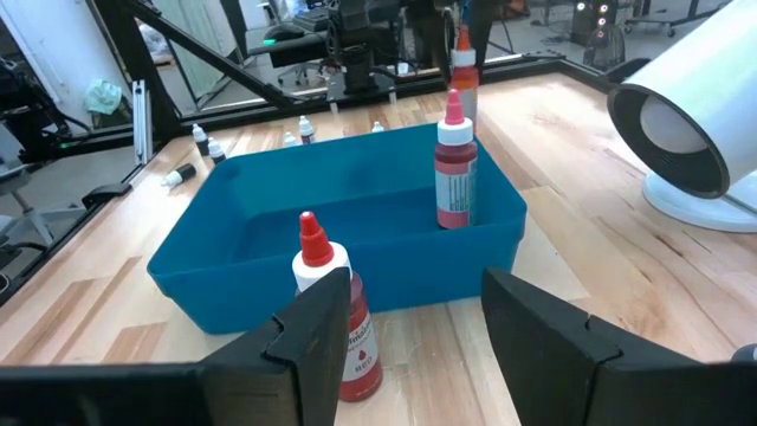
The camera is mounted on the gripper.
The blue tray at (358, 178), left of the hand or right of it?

left

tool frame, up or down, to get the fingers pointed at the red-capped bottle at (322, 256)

down

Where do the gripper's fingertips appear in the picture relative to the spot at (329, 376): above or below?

above

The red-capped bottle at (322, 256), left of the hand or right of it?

left

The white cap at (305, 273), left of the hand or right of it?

left

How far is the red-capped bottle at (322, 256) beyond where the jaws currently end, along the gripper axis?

0.060 metres

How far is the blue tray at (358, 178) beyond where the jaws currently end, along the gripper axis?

0.303 metres

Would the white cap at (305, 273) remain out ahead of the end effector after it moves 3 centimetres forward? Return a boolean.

true

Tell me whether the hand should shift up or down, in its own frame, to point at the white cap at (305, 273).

down

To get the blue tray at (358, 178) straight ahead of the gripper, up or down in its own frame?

down

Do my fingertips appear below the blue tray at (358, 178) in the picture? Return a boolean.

true

